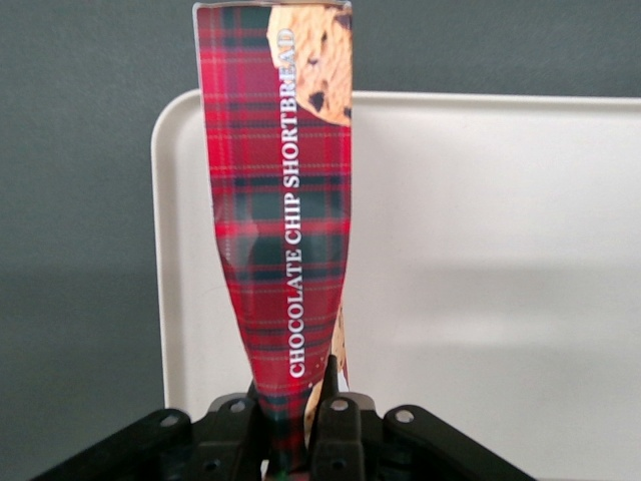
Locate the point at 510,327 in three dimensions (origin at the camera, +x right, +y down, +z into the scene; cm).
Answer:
(12.4, 5.4, 25.6)

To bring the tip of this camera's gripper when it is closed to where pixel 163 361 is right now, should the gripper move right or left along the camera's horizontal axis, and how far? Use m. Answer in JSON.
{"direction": "left", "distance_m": 0.093}

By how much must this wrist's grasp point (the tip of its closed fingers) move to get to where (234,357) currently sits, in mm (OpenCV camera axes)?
(-48, 24, 101)

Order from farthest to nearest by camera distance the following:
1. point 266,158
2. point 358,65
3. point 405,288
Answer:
point 405,288
point 358,65
point 266,158

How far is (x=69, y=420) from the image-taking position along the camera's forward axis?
0.905 feet

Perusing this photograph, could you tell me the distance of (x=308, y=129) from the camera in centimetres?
9.8

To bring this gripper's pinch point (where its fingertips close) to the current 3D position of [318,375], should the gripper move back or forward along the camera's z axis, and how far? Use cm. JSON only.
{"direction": "back", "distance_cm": 4.6}

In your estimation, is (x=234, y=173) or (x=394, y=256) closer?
(x=234, y=173)

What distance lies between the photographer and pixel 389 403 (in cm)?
26.8

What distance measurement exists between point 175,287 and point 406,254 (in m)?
0.151

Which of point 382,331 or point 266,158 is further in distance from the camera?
point 382,331

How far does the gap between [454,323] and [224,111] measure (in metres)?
0.212

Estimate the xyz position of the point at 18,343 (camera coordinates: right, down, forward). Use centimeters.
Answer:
(-21.0, 6.7, 26.6)

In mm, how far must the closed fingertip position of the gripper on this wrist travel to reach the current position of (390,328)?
111

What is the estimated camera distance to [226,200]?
0.103 metres

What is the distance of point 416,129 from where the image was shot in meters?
0.237

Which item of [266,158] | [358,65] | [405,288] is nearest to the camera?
[266,158]

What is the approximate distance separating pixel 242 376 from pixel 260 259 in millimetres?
186

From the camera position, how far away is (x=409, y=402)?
26.8cm

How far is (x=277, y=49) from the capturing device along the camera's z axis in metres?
0.091

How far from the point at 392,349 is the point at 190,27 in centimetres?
23.9

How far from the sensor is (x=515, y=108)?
0.233 metres

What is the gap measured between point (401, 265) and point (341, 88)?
0.552 feet

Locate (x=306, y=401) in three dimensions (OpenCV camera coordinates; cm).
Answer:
(-0.5, 4.7, 11.7)

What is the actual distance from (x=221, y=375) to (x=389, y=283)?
131 mm

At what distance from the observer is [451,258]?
0.818 ft

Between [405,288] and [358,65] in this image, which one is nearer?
[358,65]
